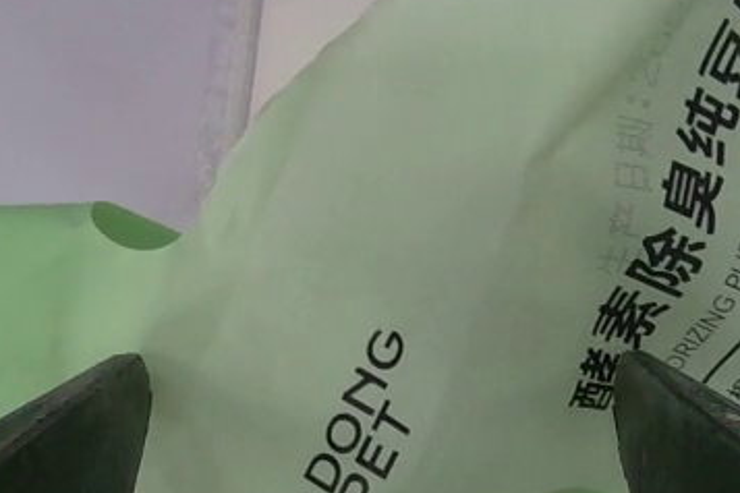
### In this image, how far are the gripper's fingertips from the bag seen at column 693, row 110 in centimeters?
7.1

